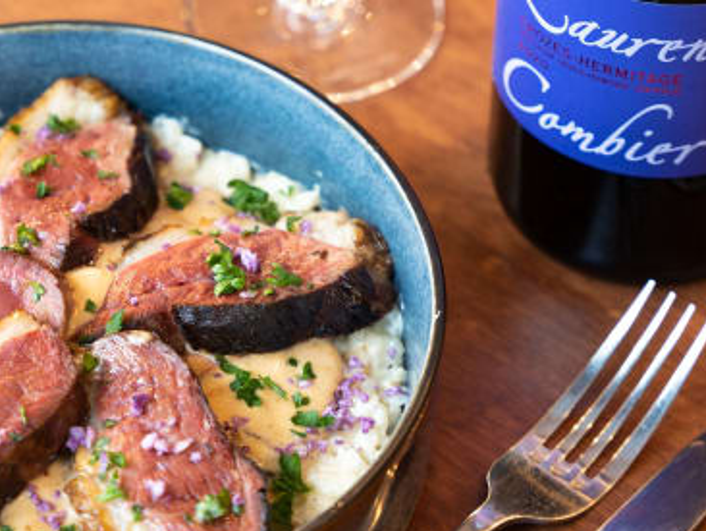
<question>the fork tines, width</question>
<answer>2.1 centimeters</answer>
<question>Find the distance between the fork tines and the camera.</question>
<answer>45.0 centimeters</answer>
